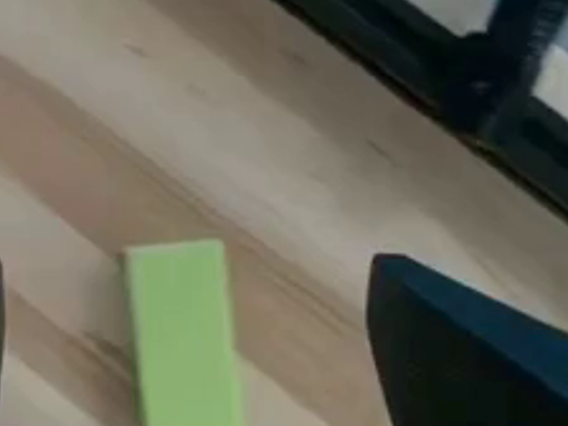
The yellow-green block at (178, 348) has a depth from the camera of 25.4cm.
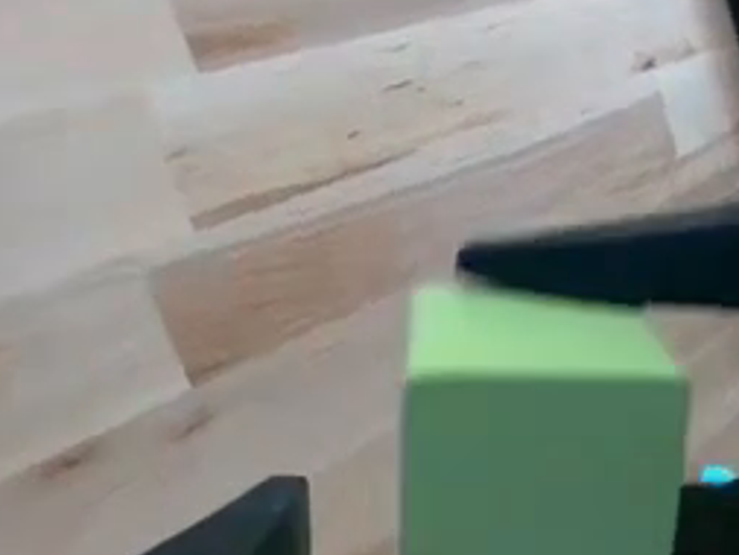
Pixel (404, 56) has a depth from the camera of 36.4cm.
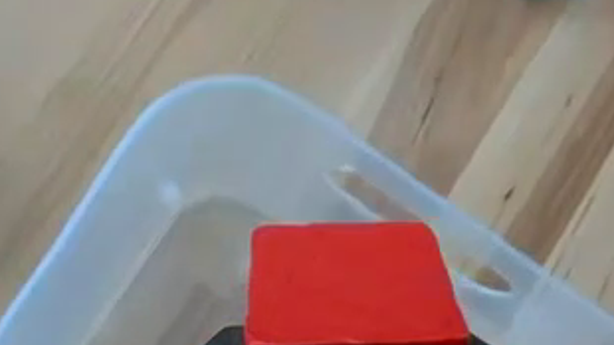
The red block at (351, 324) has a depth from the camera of 8.4cm.
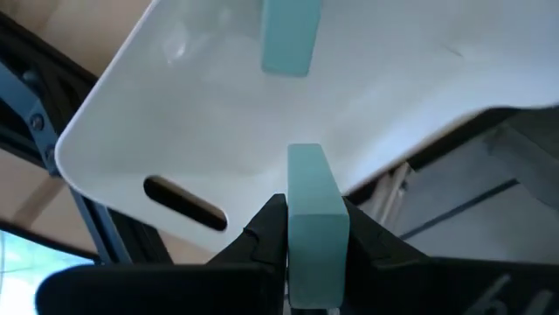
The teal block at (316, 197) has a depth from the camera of 7.9cm.
